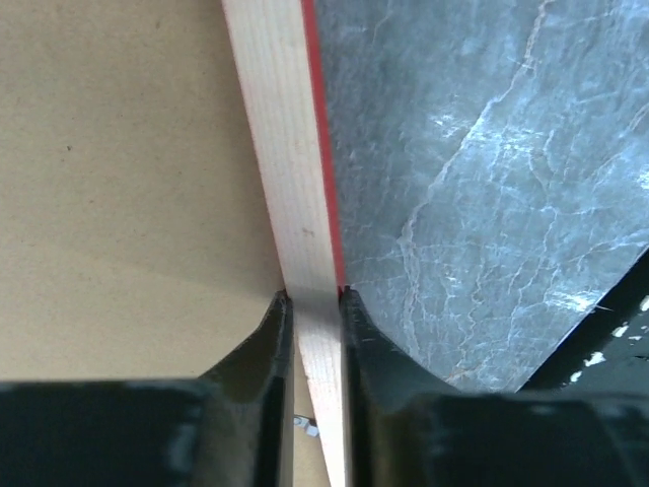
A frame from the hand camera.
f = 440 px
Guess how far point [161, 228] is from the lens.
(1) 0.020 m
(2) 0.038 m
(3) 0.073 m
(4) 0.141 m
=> (4)
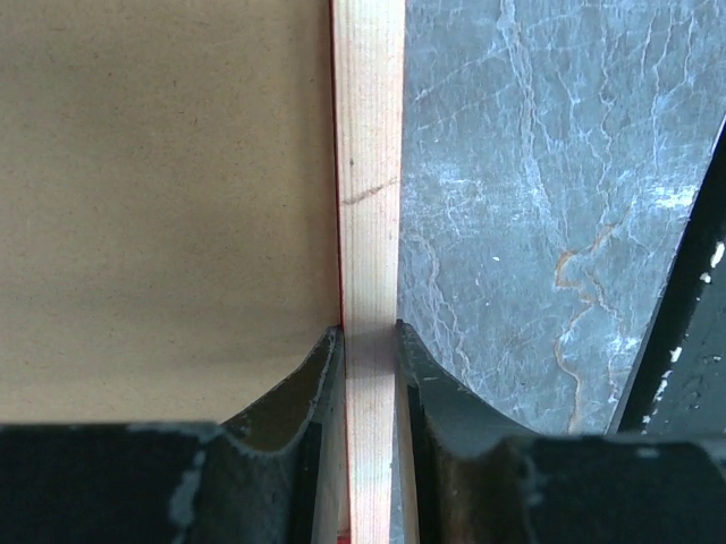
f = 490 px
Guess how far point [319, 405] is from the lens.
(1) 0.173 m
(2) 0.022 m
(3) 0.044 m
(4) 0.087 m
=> (4)
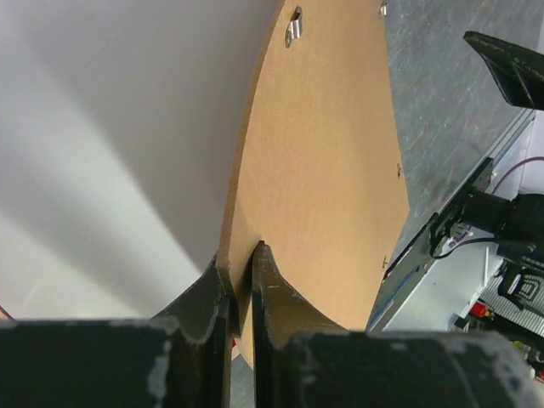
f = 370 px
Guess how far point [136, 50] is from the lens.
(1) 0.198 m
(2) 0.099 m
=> (1)
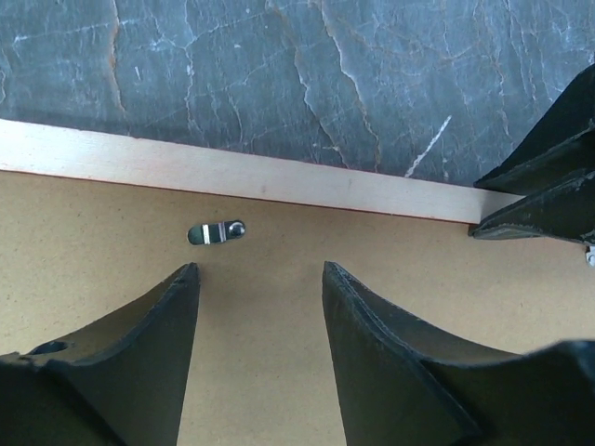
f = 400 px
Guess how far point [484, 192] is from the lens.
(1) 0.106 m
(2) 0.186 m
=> (2)
